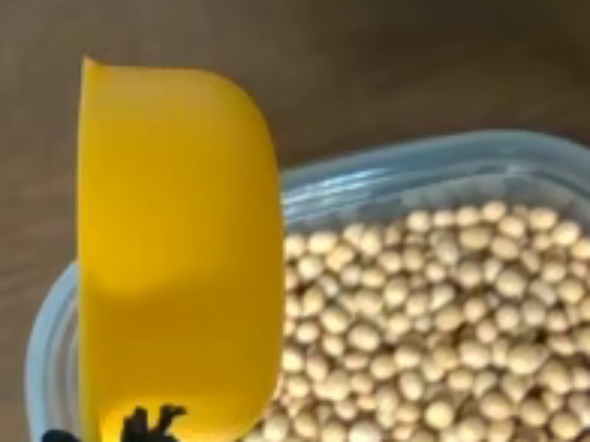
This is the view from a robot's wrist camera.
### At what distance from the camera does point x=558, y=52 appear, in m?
0.318

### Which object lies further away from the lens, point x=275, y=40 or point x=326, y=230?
point x=275, y=40

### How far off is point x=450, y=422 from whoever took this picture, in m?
0.248

